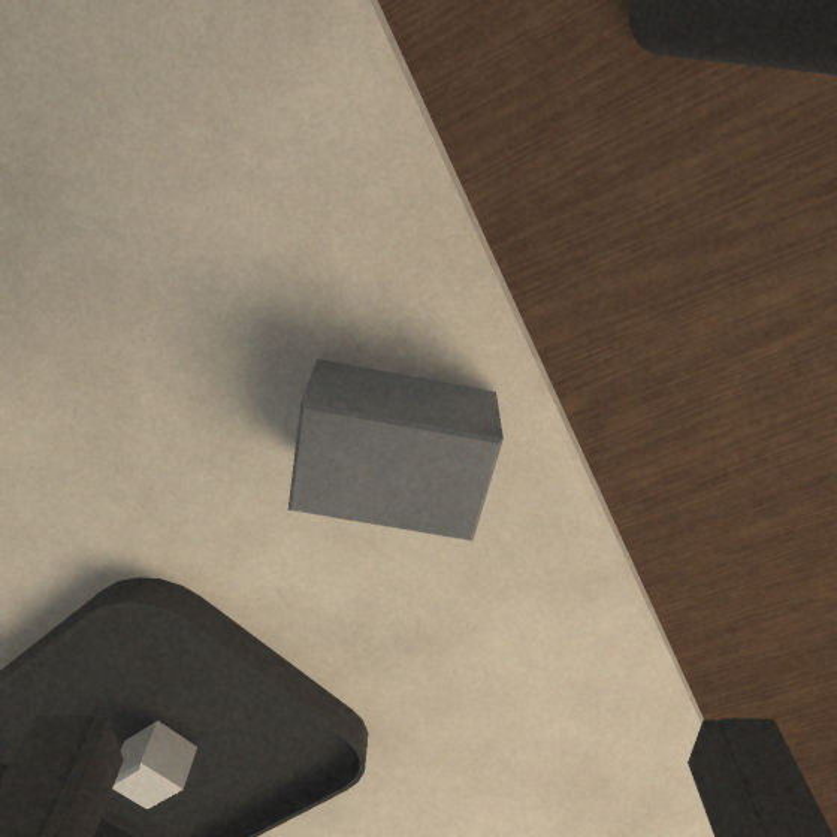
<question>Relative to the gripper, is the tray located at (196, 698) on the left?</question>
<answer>Yes.</answer>
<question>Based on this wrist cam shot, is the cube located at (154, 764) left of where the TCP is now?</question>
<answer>Yes.</answer>
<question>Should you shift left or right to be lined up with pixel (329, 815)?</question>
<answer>Left.</answer>
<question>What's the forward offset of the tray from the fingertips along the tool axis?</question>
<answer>About 86 mm.</answer>
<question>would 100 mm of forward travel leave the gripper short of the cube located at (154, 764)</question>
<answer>No.</answer>
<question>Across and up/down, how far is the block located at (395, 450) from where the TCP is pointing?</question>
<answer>Left: 3 mm; up: 14 mm.</answer>
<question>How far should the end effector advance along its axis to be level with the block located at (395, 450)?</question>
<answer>About 63 mm.</answer>
